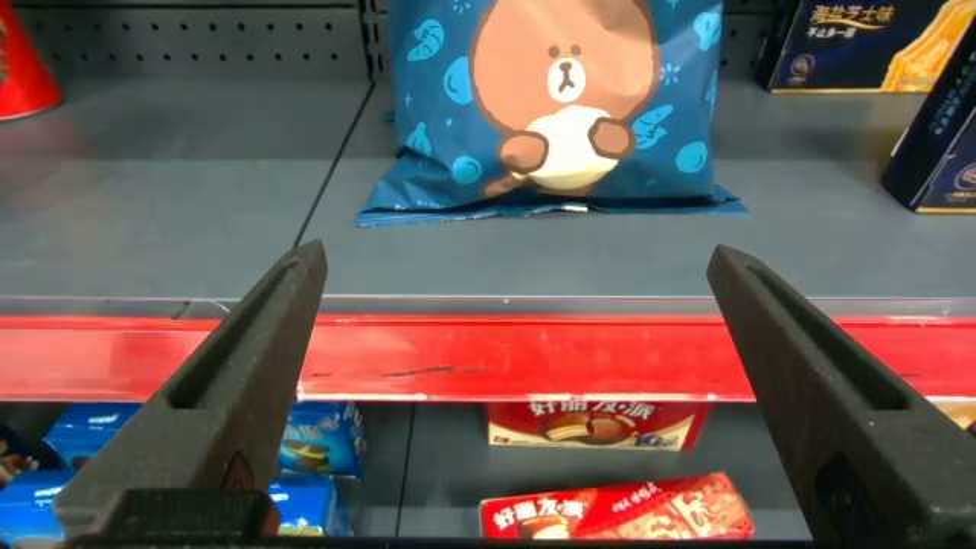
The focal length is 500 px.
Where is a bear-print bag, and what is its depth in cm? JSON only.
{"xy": [557, 90], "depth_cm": 26.0}
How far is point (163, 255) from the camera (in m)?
0.259
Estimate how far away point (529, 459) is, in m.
0.621
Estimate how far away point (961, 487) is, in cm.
6.3
